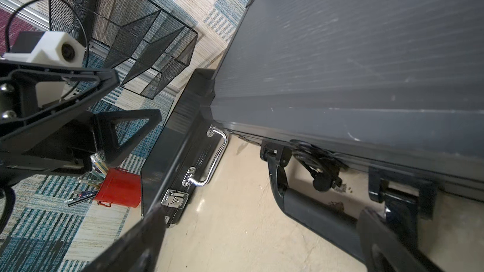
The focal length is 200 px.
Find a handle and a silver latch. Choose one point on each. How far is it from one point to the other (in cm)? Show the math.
Handle: pixel (211, 171), depth ≈ 36.8 cm
Silver latch: pixel (174, 199), depth ≈ 36.3 cm
Offset in the image plane ≈ 8.1 cm
Depth offset = 36.8 - 36.3 = 0.5 cm
Total distance = √(offset in the image plane² + depth offset²) = √(8.1² + 0.5²) = 8.1 cm
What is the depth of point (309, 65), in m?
0.134
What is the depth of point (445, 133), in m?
0.070
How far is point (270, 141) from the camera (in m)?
0.211
